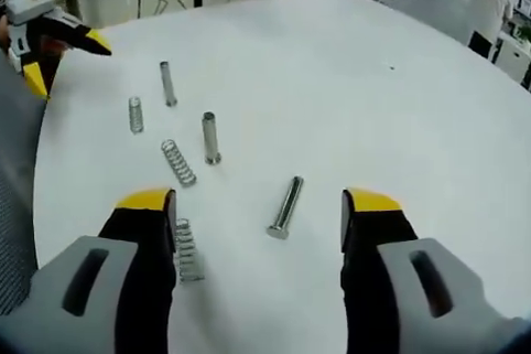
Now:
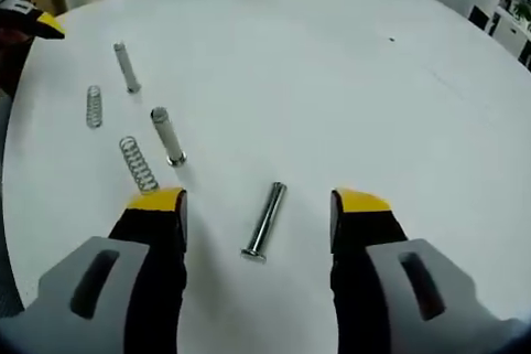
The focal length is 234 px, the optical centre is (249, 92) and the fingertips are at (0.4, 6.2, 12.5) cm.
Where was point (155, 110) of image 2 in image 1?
[205, 115]
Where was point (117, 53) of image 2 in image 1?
[162, 70]
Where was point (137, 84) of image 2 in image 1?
[174, 98]
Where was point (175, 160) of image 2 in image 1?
[212, 159]
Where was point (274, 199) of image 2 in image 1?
[294, 189]
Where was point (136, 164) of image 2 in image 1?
[176, 162]
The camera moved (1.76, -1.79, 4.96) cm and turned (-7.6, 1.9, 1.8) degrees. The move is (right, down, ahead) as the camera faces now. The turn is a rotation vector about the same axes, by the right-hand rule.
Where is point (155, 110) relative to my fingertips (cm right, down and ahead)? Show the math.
Match in image 1: (205, 115)
Lens distortion: too large to triangulate
Depth ≈ 14.4 cm
Right of the camera ≈ -6.1 cm
Down from the camera ≈ 1.2 cm
Offset = (right, down, depth) − fingertips = (-6.1, 1.2, 14.4) − (0.4, 6.2, 12.5) = (-6.5, -5.0, 1.9) cm
Is that point where the fingertips would close? no
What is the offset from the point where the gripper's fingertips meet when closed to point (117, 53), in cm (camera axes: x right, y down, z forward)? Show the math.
Match in image 1: (162, 70)
Lens distortion: too large to triangulate
Depth ≈ 19.9 cm
Right of the camera ≈ -12.9 cm
Down from the camera ≈ -3.7 cm
Offset = (right, down, depth) − fingertips = (-12.9, -3.7, 19.9) − (0.4, 6.2, 12.5) = (-13.3, -9.9, 7.4) cm
Is that point where the fingertips would close? no
